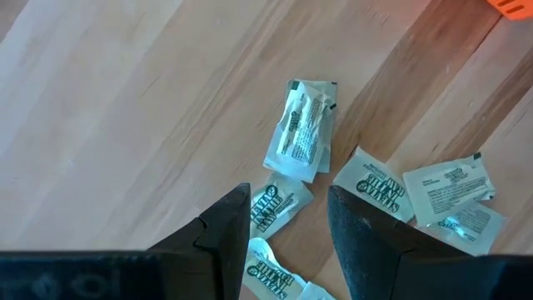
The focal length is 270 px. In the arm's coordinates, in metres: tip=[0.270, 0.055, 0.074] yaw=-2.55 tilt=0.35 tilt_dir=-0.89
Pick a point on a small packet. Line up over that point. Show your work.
Small packet: pixel (284, 196)
Spot straight below the gripper: (287, 180)
Gap right in the picture ≈ -0.002 m
Gap up in the picture ≈ -0.011 m
Picture right, in the arm's axes = (cos(yaw), sin(yaw)) = (cos(-2.55), sin(-2.55)) = (-0.830, -0.558)
Picture up, in the arm's axes = (-sin(yaw), cos(yaw)) = (0.558, -0.830)
Move = gap right · picture right + gap up · picture up = -0.002 · (-0.830, -0.558) + (-0.011) · (0.558, -0.830) = (-0.004, 0.010) m
Target = tip + move = (0.270, 0.055) + (-0.004, 0.010) = (0.266, 0.065) m
Length of the move = √((-0.004)² + 0.010²) = 0.011 m
Lined up already (within 0.02 m)? 0.011 < 0.02, so yes
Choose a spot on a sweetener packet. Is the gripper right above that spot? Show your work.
Sweetener packet: pixel (298, 148)
Spot straight below the gripper: (287, 180)
Gap right in the picture ≈ 0.007 m
Gap up in the picture ≈ 0.022 m
Picture right, in the arm's axes = (cos(yaw), sin(yaw)) = (cos(-2.55), sin(-2.55)) = (-0.830, -0.558)
Picture up, in the arm's axes = (-sin(yaw), cos(yaw)) = (0.558, -0.830)
Move = gap right · picture right + gap up · picture up = 0.007 · (-0.830, -0.558) + 0.022 · (0.558, -0.830) = (0.006, -0.022) m
Target = tip + move = (0.270, 0.055) + (0.006, -0.022) = (0.276, 0.033) m
Length of the move = √(0.006² + (-0.022)²) = 0.023 m
Lined up (within 0.02 m)? 0.023 ≥ 0.02, so no
